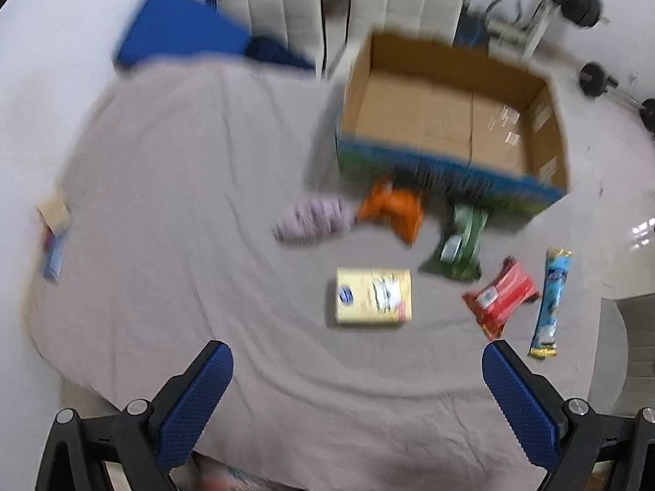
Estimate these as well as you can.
Identify the direction, left or right, in which the red packet @ (500, 295) must move to be horizontally centred in the picture.
Answer: left
is the orange packet @ (394, 209) left or right of the red packet @ (500, 295) in this picture?
Answer: left
Horizontally in the image, is the light blue stick pack @ (549, 303) on the left or the right of the open cardboard box @ (448, 125)?
Answer: right
To get to the yellow tissue pack @ (373, 295) in this view, which way must the red packet @ (500, 295) slide, left or right?
Answer: left
In the image, is the open cardboard box @ (448, 125) up or down from the green packet @ (458, 243)?
Answer: up
In the image, to move the red packet @ (500, 295) to the open cardboard box @ (448, 125), is the direction down or up?
Answer: up
